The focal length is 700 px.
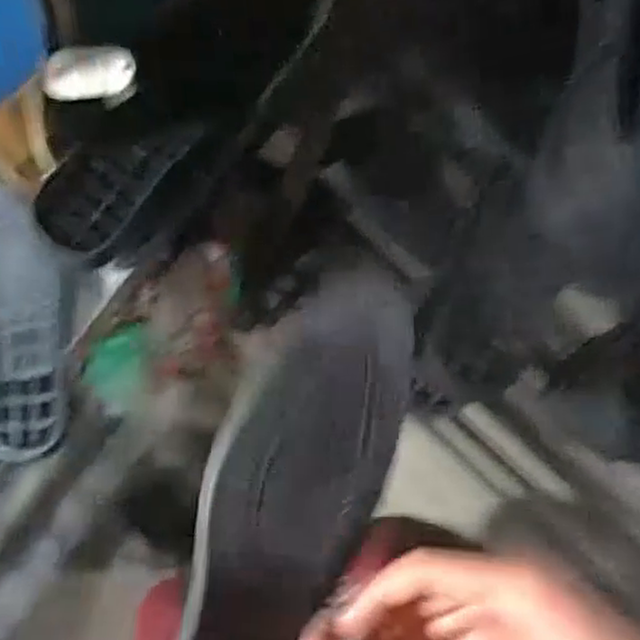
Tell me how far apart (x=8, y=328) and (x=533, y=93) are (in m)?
0.61

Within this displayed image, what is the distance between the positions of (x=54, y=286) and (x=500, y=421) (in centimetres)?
44.8

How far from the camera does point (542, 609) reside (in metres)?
0.31

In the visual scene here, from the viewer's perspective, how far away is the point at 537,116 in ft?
2.60

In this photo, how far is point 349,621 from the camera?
0.34 metres

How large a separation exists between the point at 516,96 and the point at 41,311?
0.56 metres

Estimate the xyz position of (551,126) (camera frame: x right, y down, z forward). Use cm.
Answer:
(24.8, -21.1, 79.2)

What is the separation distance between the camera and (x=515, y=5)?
31.41 inches

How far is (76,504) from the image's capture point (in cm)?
154.0

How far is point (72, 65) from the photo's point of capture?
0.50 m

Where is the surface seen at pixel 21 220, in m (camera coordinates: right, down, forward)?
(-0.301, -0.100, 0.675)

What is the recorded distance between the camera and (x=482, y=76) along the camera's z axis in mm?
802

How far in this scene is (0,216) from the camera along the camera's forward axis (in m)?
0.69

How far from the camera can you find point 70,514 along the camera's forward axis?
1.54m

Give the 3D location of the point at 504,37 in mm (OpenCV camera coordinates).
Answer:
(198, -311, 791)
